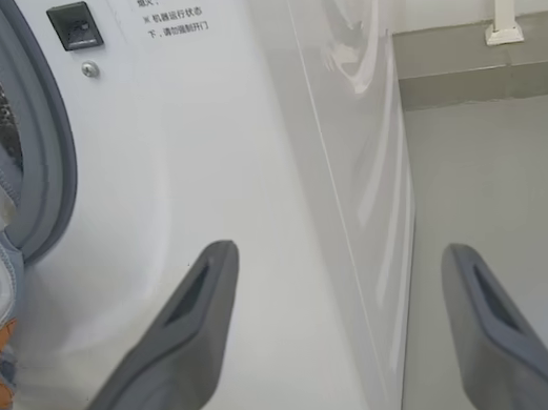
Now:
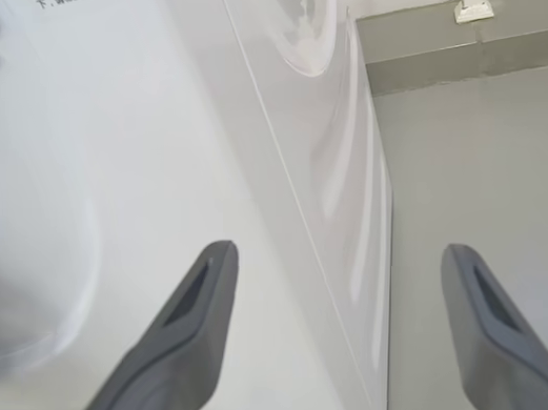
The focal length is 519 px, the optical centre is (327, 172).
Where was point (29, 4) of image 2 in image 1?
[141, 34]
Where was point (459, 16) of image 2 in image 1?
[489, 38]
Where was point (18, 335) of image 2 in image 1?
[75, 314]
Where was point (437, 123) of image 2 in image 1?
[462, 141]
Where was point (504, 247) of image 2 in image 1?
[521, 265]
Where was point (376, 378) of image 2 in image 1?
[393, 380]
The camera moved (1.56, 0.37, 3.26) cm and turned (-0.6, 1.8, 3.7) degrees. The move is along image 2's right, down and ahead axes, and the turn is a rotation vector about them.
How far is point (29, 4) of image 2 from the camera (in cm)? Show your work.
Same point in image 1: (141, 34)
Lens distortion: small
With the camera's turn undone = (141, 34) rotated by (0.6, -1.8, -3.7) degrees = (113, 39)
Parallax in x = 113 - 29 = 84 px
Pixels from centre = 113 - 327 = -214 px
Depth = (focal length · move right - pixels from centre · move ahead) / parallax = (519 · 1.56 - (-214) · 3.26) / 84 = (809.64 - (-697.64)) / 84 = 1507.28 / 84 = 17.9 cm
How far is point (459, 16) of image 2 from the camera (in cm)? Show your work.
Same point in image 1: (489, 38)
Lens distortion: small
With the camera's turn undone = (489, 38) rotated by (0.6, -1.8, -3.7) degrees = (463, 24)
Parallax in y = 24 - 16 = 8 px, too small to triangulate
Depth by eye ≈ 86.2 cm
